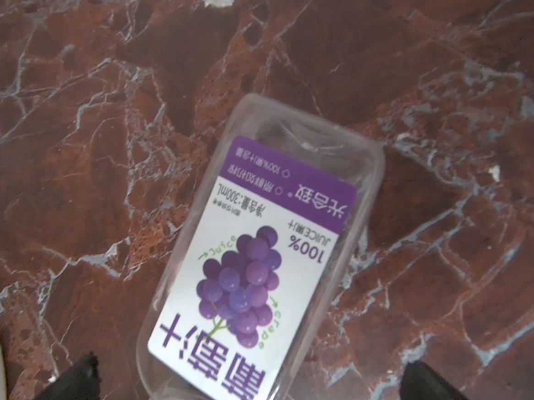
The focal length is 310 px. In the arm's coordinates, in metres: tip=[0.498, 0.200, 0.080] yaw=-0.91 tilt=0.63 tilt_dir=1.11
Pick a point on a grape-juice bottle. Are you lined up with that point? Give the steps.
Grape-juice bottle: at (273, 226)
Where the gripper would land if lowered straight down: (264, 341)
Gap right in the image ≈ 0.004 m
Gap up in the image ≈ 0.043 m
Image right, in the arm's axes = (cos(yaw), sin(yaw)) = (cos(-0.91), sin(-0.91)) = (0.614, -0.790)
Image up, in the arm's axes = (-sin(yaw), cos(yaw)) = (0.790, 0.614)
Move = gap right × image right + gap up × image up = 0.004 × (0.614, -0.790) + 0.043 × (0.790, 0.614) = (0.036, 0.023) m
Target = tip + move = (0.498, 0.200) + (0.036, 0.023) = (0.534, 0.223) m
Length of the move = √(0.036² + 0.023²) = 0.043 m
Lined up (within 0.02 m)? 0.043 ≥ 0.02, so no
